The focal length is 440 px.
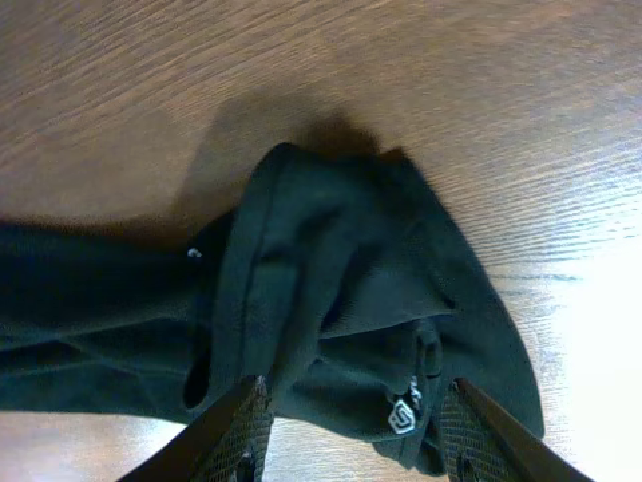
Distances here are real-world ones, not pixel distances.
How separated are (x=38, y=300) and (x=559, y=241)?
33.3 centimetres

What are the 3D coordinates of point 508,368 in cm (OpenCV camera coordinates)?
(11.1, 7.6, 24.8)

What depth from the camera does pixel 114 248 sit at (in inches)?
11.78

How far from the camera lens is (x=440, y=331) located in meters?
0.237

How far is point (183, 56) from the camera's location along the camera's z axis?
0.233m

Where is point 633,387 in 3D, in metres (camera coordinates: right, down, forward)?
(0.189, 0.089, 0.246)

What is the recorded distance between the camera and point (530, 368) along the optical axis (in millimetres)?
252

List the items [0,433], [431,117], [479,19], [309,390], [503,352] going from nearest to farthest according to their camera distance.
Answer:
[479,19], [431,117], [503,352], [309,390], [0,433]

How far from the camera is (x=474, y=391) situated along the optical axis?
0.080 metres

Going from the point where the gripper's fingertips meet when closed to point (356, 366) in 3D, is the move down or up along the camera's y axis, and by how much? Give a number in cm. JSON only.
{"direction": "down", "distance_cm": 3.1}

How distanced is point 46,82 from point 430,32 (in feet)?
0.716

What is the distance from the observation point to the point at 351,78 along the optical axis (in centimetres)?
21.6

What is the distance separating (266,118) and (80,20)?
0.112m

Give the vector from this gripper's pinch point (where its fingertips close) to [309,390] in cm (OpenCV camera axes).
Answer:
(-1.4, 5.7, 17.2)

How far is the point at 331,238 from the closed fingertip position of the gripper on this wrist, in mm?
115

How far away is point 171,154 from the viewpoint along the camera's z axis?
26.0cm

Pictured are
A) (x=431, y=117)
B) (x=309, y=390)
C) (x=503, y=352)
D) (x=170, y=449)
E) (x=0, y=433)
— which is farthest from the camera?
(x=0, y=433)

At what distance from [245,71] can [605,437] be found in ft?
1.025

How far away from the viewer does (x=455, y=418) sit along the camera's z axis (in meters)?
0.085

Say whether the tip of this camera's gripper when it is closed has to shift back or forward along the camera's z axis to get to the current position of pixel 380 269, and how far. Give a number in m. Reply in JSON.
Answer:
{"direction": "forward", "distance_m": 0.107}

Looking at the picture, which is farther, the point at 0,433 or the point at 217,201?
the point at 0,433

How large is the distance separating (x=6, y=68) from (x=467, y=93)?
26.2 cm

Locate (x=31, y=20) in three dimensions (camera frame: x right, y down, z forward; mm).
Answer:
(-157, -120, 247)

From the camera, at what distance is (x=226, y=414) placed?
7.4 cm

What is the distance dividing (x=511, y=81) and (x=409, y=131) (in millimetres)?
53

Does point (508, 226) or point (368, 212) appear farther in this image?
point (508, 226)

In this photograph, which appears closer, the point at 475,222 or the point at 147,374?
the point at 475,222
